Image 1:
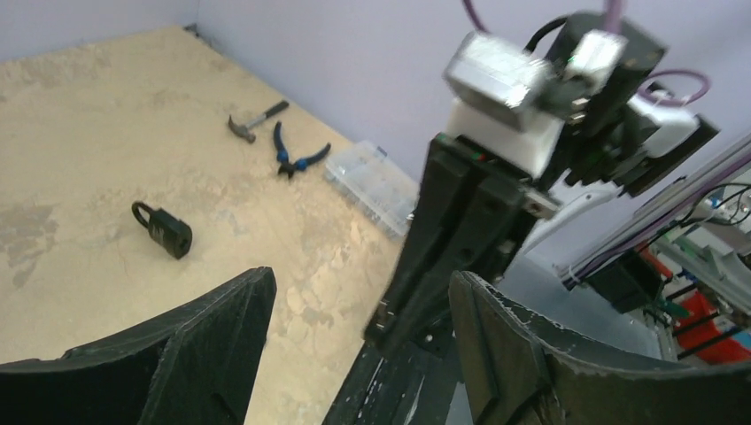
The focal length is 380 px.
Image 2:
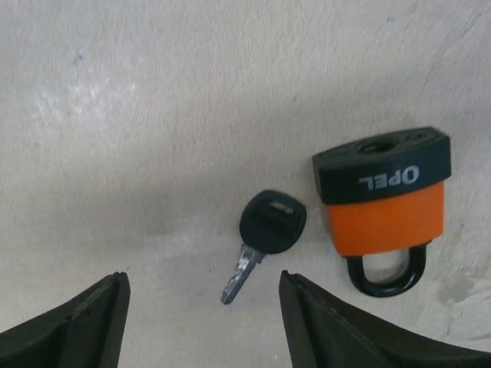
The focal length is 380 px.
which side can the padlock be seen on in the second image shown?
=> right
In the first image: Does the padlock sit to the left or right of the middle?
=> left
